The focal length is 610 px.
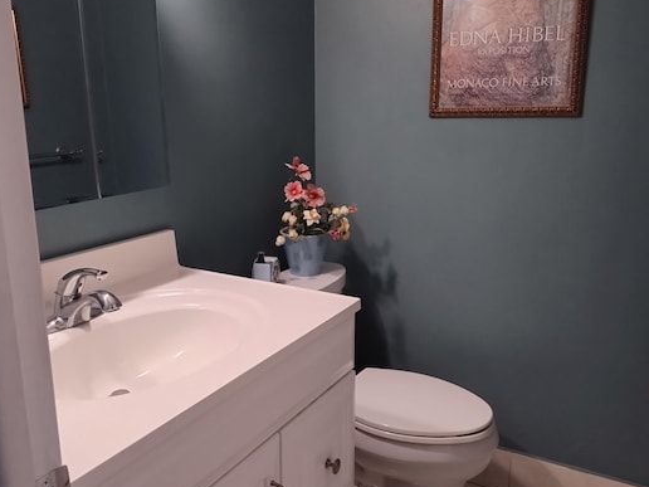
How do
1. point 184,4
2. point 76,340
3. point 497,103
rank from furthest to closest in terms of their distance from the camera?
1. point 497,103
2. point 184,4
3. point 76,340

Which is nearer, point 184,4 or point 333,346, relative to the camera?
point 333,346

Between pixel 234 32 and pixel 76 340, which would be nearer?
pixel 76 340

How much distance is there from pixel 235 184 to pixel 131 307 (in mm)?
592

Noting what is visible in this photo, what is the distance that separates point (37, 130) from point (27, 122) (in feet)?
0.11

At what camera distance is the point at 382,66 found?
1959mm

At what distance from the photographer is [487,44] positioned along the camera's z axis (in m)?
1.80

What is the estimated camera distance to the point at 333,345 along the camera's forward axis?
1221 millimetres

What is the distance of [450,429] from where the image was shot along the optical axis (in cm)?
158

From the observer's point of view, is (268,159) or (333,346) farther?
(268,159)

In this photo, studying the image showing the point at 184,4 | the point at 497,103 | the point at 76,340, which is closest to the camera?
the point at 76,340

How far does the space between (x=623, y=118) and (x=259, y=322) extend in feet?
3.82

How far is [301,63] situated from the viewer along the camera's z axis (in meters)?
2.00

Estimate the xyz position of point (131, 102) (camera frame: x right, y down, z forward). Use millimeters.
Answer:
(-457, -333, 1422)

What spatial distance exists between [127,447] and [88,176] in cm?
77

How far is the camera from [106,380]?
1173 millimetres

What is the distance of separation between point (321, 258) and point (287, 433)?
0.80m

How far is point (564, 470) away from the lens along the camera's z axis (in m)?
1.94

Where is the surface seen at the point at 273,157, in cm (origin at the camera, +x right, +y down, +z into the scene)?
(-16, -27, 191)

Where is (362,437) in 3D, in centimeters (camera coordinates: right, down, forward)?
(10, 52, 164)

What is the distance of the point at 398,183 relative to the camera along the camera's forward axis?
2016mm

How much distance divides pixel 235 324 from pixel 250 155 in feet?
2.38

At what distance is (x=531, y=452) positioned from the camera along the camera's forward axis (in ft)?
6.53
